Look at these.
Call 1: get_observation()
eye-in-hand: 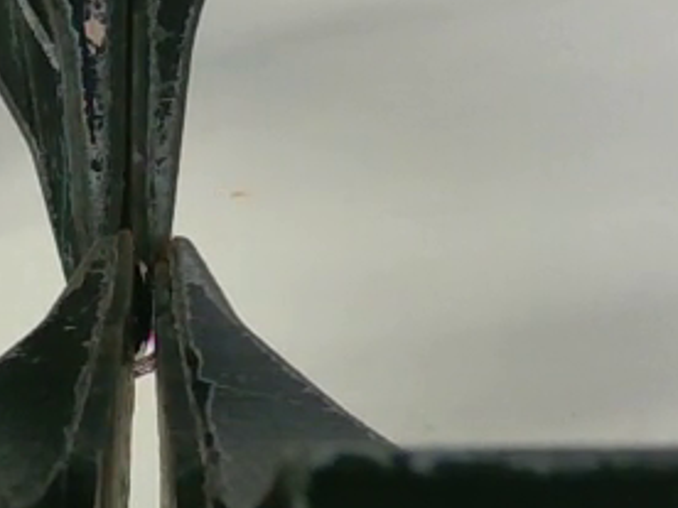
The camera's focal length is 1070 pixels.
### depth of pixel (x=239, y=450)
Looks like 76 millimeters.

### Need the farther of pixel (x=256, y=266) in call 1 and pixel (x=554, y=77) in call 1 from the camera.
It's pixel (x=554, y=77) in call 1.

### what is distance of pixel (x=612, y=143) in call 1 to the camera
Estimated at 580 millimeters.

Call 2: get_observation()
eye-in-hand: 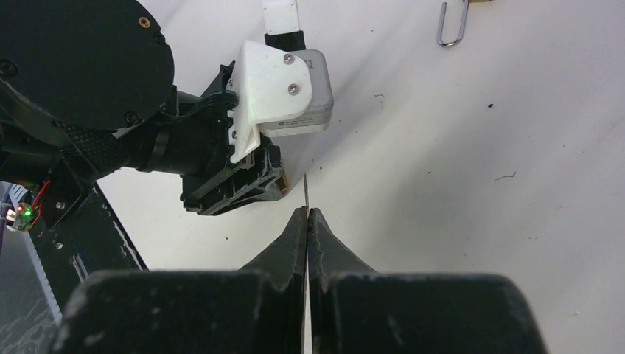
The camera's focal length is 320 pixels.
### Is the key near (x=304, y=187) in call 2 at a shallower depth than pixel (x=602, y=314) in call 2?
no

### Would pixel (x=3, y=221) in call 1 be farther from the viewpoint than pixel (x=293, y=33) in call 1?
no

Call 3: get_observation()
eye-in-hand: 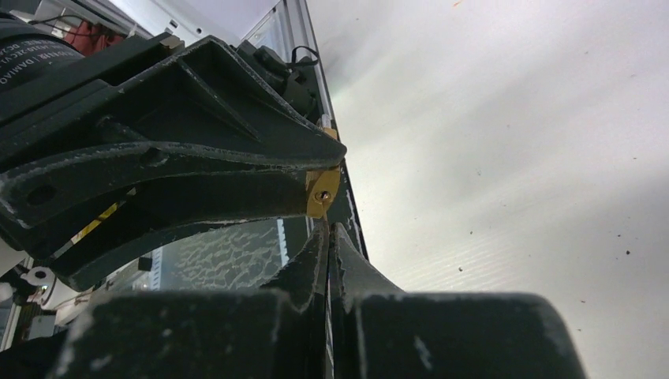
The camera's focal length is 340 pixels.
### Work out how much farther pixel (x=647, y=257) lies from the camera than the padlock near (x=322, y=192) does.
It's 71 millimeters farther away.

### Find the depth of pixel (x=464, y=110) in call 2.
It's 287 millimeters away.

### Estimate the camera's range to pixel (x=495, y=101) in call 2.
Around 280 millimeters.

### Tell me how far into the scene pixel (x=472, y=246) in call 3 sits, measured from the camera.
Around 317 millimeters.

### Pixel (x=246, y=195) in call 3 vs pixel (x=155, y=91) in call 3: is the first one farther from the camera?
yes

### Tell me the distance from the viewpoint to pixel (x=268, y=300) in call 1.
Roughly 519 millimeters.

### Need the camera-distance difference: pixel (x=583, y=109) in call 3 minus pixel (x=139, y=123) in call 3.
About 160 millimeters further away.

